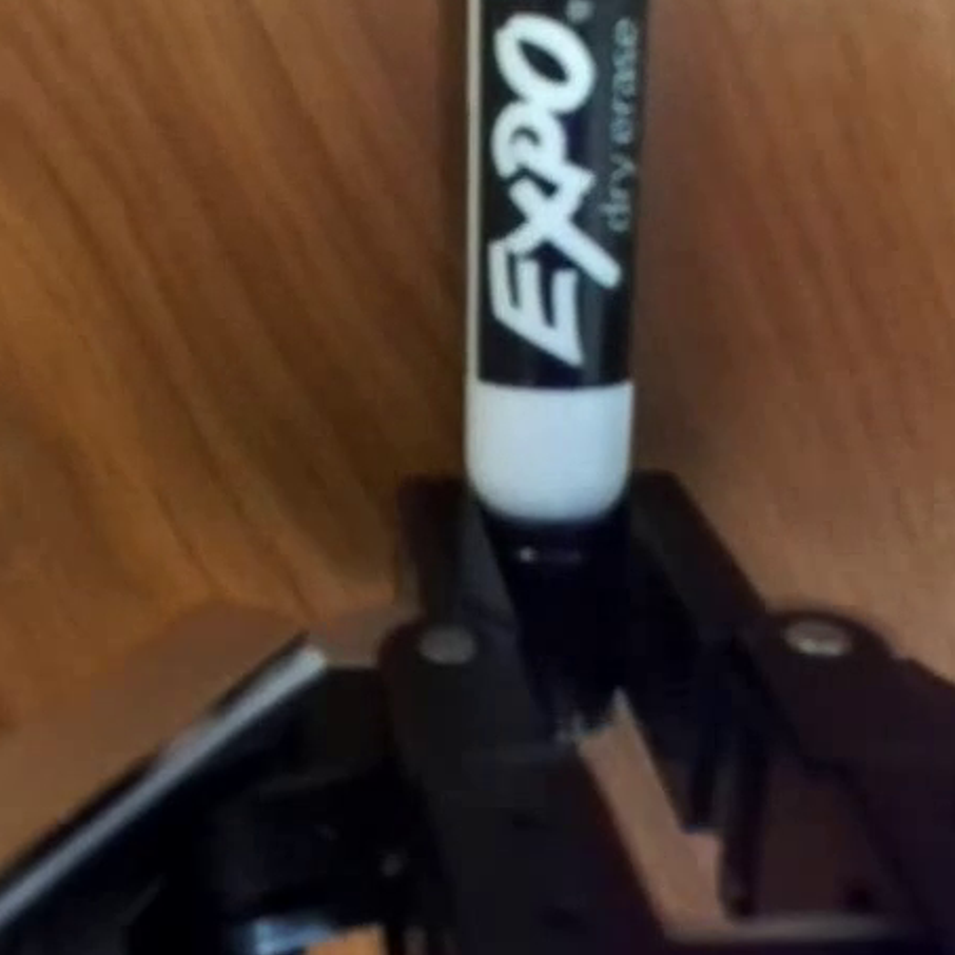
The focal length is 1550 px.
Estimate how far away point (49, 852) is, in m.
0.102
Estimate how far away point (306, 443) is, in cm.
18.0
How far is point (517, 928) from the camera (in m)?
0.086
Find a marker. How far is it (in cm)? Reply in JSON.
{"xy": [532, 209], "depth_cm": 15.1}
